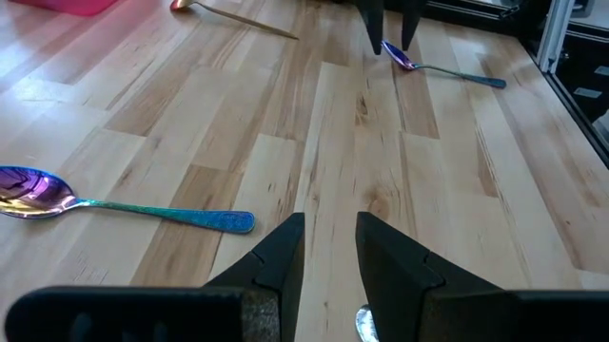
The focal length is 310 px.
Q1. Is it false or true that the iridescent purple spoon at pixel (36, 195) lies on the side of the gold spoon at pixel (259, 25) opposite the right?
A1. True.

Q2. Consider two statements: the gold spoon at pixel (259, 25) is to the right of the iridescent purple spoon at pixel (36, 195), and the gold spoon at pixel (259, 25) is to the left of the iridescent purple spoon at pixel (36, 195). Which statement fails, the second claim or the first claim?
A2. The second claim.

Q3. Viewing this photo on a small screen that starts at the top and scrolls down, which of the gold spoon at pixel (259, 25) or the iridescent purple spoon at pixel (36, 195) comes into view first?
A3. The gold spoon.

